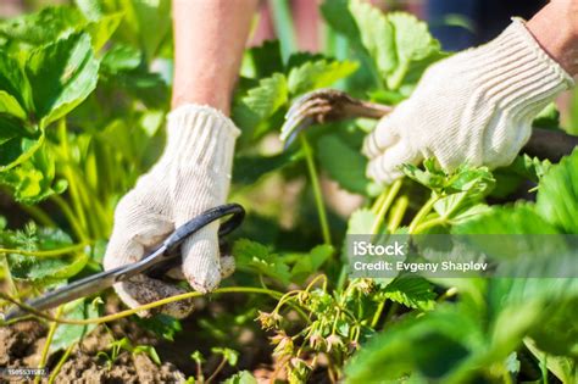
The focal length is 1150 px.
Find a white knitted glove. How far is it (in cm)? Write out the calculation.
Pixel: (174, 205)
Opposite edges: (143, 315), (209, 107)
Size in pixels = sqrt((209 - 143)^2 + (315 - 107)^2) = 218 px
Actual size ≈ 18.0 cm
Depth = focal length * actual size / size in pixels = 1150 * 18.0 / 218 = 95.0 cm
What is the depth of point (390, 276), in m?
0.925
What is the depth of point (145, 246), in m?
0.952
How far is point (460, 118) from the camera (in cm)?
95.5
